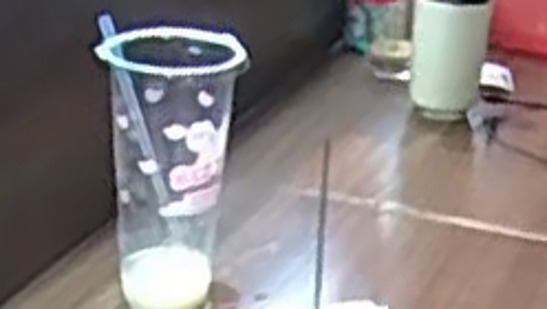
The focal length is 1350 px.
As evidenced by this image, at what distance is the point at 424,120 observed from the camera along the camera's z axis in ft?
4.321

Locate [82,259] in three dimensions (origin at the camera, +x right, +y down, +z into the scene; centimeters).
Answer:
(-12.9, 7.1, 94.3)

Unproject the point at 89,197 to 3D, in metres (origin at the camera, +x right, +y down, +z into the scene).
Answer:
(-0.122, 0.029, 0.923)

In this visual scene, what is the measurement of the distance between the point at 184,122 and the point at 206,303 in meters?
0.127

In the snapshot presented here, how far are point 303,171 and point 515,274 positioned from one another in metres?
0.244

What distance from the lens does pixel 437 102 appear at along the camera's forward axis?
52.96 inches

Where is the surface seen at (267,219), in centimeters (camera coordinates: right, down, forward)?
(-0.4, 5.2, 107.9)

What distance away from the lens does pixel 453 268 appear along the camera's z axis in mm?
1015

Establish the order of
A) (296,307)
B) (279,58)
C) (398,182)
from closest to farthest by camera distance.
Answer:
(296,307)
(398,182)
(279,58)

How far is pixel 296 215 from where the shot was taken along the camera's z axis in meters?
1.097

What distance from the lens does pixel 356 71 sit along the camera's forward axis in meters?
1.456

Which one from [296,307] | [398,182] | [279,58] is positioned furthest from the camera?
[279,58]

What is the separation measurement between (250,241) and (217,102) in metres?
0.186

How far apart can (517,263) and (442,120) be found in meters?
0.317

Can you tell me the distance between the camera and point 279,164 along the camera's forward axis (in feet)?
3.915

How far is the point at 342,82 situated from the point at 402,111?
0.113 meters

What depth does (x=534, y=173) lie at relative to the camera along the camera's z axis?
1210mm

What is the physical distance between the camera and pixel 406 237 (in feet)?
3.466

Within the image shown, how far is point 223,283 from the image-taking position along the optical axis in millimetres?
954

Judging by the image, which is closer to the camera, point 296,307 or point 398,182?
point 296,307

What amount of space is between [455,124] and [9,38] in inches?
19.02

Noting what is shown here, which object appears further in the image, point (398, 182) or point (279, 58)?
point (279, 58)
